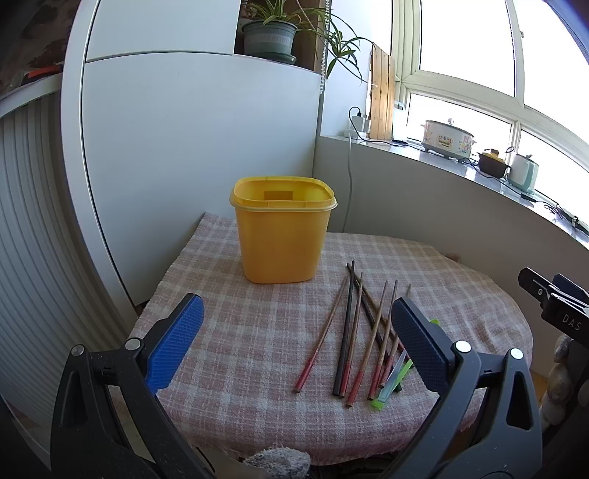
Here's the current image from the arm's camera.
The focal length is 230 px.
Question: Judge whether the cloth at <236, 331> lies more than 10 centimeters away from the camera.
Answer: yes

Question: Which is more close to camera, pixel <200, 155> or the chopsticks at <345, 331>?
Answer: the chopsticks at <345, 331>

Question: Answer this for the image: pixel <174, 169> closer to the camera than the tub at <282, 232>?
Answer: no

Question: Please report the distance between the lens and pixel <435, 216>.
Answer: 49.9 centimeters

Question: Let me know the depth of pixel <291, 137>.
Answer: 59.0 centimeters

Question: How far does pixel <341, 353> lie from the point of view of this shot?
Answer: 24.2 centimeters

